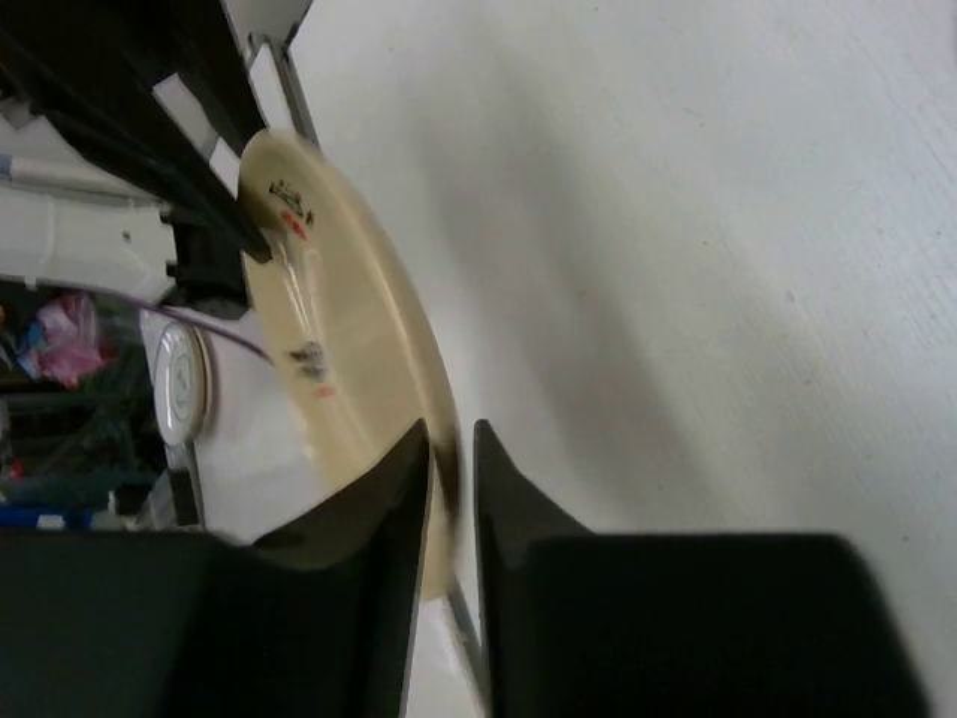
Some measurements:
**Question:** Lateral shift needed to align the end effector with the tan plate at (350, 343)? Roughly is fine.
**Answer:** From here, 4cm to the left.

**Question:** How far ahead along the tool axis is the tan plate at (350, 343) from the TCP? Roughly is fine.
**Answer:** It's 4cm.

